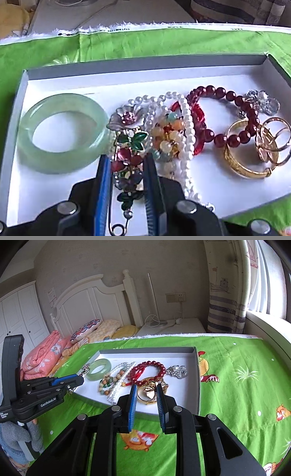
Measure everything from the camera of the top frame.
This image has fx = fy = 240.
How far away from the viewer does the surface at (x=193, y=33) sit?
34.4 centimetres
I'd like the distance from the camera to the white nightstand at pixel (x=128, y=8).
72.9 centimetres
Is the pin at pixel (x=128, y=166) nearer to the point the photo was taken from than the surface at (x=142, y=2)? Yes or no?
yes
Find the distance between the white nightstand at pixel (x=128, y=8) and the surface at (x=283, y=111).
63.5 centimetres
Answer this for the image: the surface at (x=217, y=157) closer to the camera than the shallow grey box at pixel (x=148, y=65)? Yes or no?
yes
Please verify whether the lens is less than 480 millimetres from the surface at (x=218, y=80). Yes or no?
yes
